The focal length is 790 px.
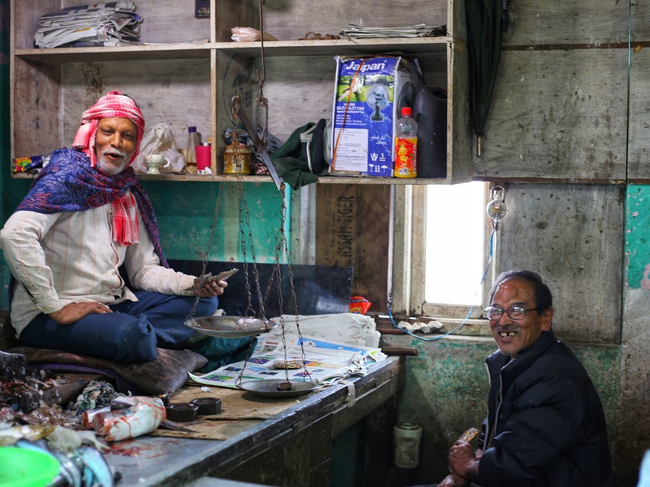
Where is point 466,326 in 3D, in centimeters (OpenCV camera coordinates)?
(73, 43, 408)

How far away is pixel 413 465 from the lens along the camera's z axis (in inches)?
161

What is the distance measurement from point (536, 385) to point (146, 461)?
1.33m

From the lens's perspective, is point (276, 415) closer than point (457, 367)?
Yes

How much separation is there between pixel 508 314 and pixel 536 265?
1.02 metres

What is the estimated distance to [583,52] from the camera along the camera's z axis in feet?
12.3

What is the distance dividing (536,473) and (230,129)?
217 cm

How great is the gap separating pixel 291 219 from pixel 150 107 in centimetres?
103

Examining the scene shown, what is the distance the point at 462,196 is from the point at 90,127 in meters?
1.90

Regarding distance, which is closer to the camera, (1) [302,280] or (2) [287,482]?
(2) [287,482]

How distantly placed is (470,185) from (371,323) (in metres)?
0.89

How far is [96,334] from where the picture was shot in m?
3.13

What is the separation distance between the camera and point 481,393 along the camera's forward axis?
400 cm

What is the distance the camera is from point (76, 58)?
421cm

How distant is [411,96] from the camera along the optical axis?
3.68 metres

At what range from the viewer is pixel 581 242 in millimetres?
3853

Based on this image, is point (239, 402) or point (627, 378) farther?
point (627, 378)

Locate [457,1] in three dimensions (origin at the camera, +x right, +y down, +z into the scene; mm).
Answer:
(585, -1072, 3501)

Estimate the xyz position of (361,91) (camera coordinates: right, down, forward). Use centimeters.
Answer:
(17, -70, 363)

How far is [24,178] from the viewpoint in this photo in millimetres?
4401

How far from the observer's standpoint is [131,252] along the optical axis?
384 cm
